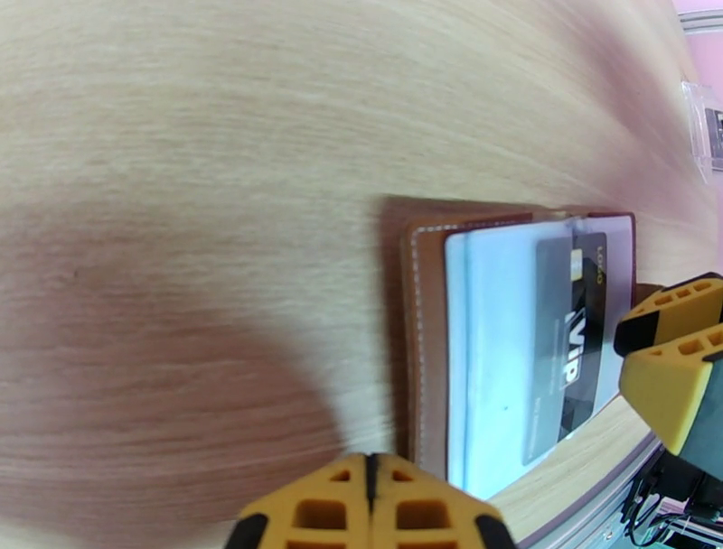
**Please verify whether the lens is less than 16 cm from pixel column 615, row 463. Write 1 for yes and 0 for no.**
0

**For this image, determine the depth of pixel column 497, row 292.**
10.2 cm

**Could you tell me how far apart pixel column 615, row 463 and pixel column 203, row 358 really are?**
29.5 cm

